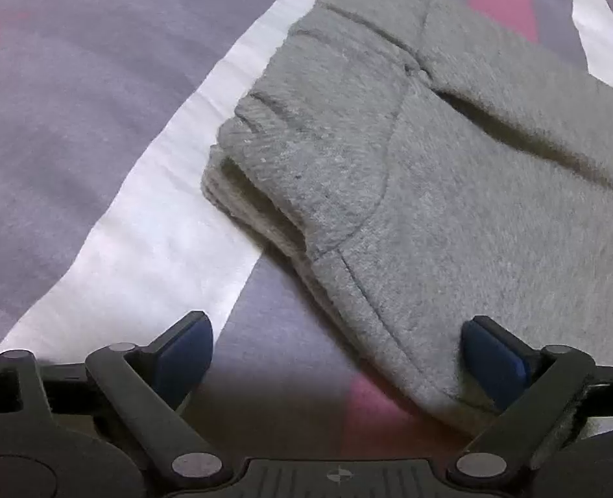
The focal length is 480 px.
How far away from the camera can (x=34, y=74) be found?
159 mm

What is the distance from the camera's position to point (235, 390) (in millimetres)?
129

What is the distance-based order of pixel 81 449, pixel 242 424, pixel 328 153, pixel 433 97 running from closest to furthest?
1. pixel 81 449
2. pixel 242 424
3. pixel 328 153
4. pixel 433 97

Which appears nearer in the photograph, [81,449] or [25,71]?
[81,449]

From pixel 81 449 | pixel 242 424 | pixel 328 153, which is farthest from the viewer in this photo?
pixel 328 153

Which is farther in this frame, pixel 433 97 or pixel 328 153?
pixel 433 97

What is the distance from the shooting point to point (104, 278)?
133mm

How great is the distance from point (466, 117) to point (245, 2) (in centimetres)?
11.9

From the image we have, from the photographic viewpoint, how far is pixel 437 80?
7.21 inches

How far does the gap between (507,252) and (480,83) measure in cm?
8.0

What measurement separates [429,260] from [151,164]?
0.315 feet

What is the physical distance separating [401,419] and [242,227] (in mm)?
77

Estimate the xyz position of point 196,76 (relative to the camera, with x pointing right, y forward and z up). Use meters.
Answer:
(-0.045, 0.183, 0.068)

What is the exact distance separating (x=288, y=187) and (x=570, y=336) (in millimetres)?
105

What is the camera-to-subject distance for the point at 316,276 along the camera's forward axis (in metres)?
0.137

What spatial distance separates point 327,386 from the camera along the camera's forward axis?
135 mm

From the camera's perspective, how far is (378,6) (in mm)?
200

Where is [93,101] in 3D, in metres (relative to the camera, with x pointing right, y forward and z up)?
(-0.080, 0.163, 0.053)

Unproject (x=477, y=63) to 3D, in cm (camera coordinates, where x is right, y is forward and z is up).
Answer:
(7.6, 19.8, 8.2)

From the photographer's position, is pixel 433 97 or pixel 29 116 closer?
pixel 29 116

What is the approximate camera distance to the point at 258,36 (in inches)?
8.00

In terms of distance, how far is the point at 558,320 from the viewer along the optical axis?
0.480 ft

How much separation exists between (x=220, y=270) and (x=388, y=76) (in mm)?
99
